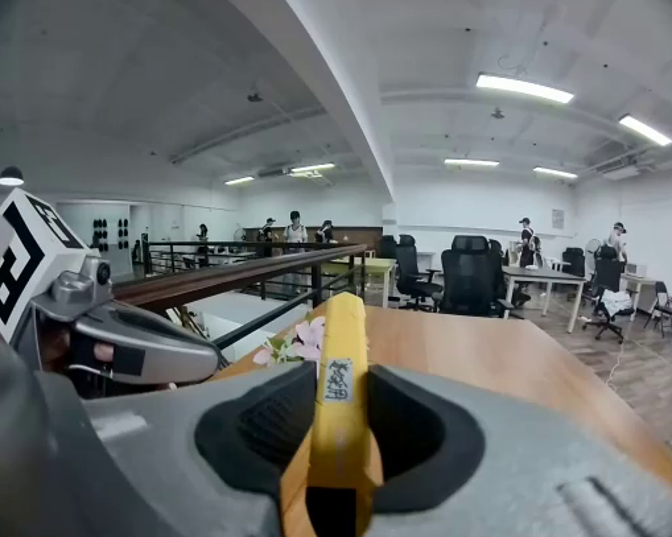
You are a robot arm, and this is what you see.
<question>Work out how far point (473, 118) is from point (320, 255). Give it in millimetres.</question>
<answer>4088</answer>
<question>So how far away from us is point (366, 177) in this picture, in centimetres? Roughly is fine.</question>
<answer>544</answer>
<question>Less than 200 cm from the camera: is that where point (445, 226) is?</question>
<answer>No</answer>
